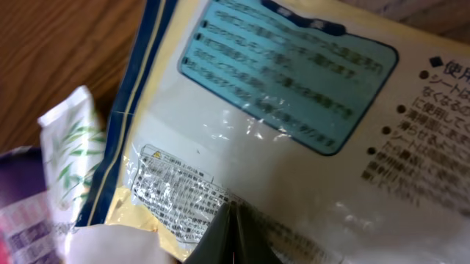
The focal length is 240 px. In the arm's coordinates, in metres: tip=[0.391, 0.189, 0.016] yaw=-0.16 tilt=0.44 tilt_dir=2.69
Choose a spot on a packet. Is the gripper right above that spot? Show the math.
Packet: at (291, 108)
Going straight down, the gripper lands at: (240, 207)
Error right in the picture ≈ 0.016 m
Error up in the picture ≈ 0.043 m
Picture right, in the arm's axes = (cos(yaw), sin(yaw)) = (cos(-0.16), sin(-0.16)) = (0.987, -0.159)
Picture up, in the arm's axes = (-sin(yaw), cos(yaw)) = (0.159, 0.987)
Move = error right · picture right + error up · picture up = 0.016 · (0.987, -0.159) + 0.043 · (0.159, 0.987) = (0.023, 0.040) m
New position = tip + move = (0.391, 0.189) + (0.023, 0.040) = (0.414, 0.229) m
Length of the move = √(0.023² + 0.040²) = 0.046 m
Lined up (within 0.02 m)? 0.046 ≥ 0.02, so no
